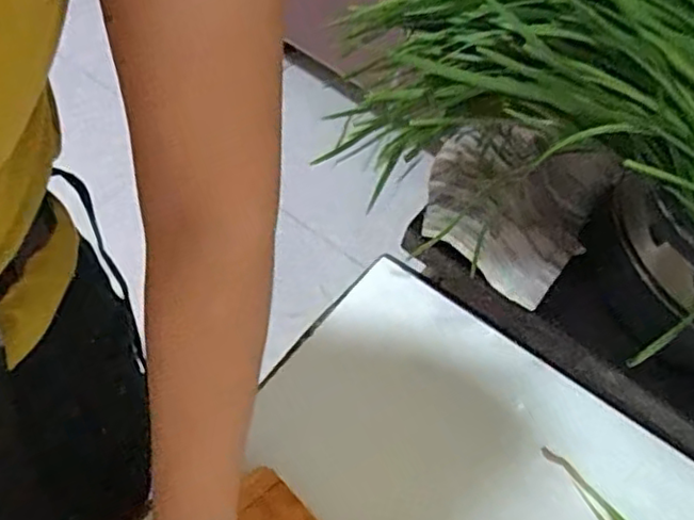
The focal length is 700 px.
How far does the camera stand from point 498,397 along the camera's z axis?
0.64m

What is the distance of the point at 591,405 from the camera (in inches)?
25.32

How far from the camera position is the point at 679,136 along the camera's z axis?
47.9 cm

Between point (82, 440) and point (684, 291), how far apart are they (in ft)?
1.57

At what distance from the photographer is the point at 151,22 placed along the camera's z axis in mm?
309

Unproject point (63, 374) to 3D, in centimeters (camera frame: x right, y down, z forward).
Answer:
(-20.3, 8.4, 49.3)

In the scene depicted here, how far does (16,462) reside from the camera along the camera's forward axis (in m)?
0.47

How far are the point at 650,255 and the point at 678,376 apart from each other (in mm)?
108

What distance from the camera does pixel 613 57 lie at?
48.1cm

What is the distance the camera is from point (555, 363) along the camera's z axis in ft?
2.12

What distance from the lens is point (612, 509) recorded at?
56.8cm

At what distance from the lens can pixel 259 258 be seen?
0.38 metres

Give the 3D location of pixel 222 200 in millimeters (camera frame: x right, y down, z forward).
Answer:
(-63, -28, 357)

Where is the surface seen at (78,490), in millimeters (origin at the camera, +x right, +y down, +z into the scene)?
(-206, 178, 519)

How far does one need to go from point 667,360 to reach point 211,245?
0.42m
